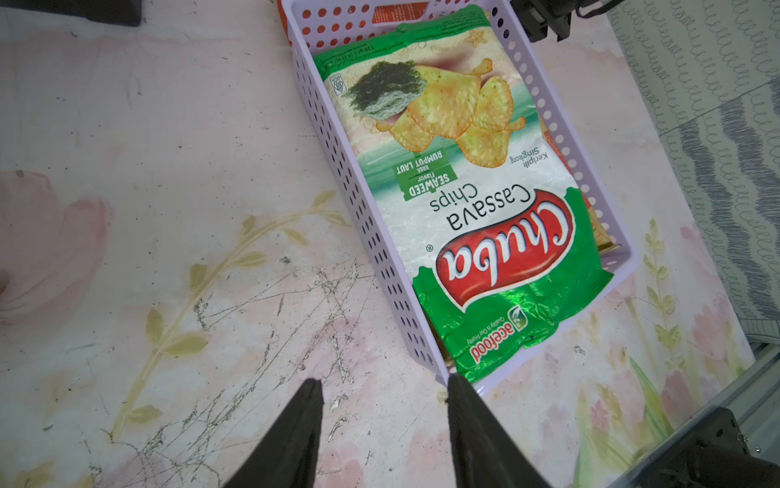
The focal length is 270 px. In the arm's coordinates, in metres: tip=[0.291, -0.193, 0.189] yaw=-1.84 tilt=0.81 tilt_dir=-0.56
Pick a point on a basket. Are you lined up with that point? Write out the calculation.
Basket: pixel (329, 24)
Where the gripper would land if it went straight down: (332, 352)
Offset right in the picture ~ -0.027 m
Offset up in the picture ~ 0.284 m
Picture right, in the arm's axes = (cos(yaw), sin(yaw)) = (cos(-1.84), sin(-1.84)) = (-0.266, -0.964)
Picture up, in the arm's axes = (-sin(yaw), cos(yaw)) = (0.964, -0.266)
Move = offset right * picture right + offset up * picture up = -0.027 * (-0.266, -0.964) + 0.284 * (0.964, -0.266) = (0.281, -0.050) m
Target = tip + move = (0.291, -0.193) + (0.281, -0.050) = (0.572, -0.243) m
Distance to move = sqrt(0.281**2 + (-0.050)**2) = 0.285 m
Lined up (within 0.02 m)? 0.285 >= 0.02, so no
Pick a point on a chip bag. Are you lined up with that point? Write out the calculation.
Chip bag: pixel (480, 202)
Where the gripper would land if it went straight down: (332, 352)
Offset right in the picture ~ 0.110 m
Offset up in the picture ~ 0.116 m
Picture right, in the arm's axes = (cos(yaw), sin(yaw)) = (cos(-1.84), sin(-1.84)) = (-0.266, -0.964)
Picture up, in the arm's axes = (-sin(yaw), cos(yaw)) = (0.964, -0.266)
Move = offset right * picture right + offset up * picture up = 0.110 * (-0.266, -0.964) + 0.116 * (0.964, -0.266) = (0.083, -0.137) m
Target = tip + move = (0.291, -0.193) + (0.083, -0.137) = (0.374, -0.330) m
Distance to move = sqrt(0.083**2 + (-0.137)**2) = 0.160 m
Lined up (within 0.02 m)? 0.160 >= 0.02, so no
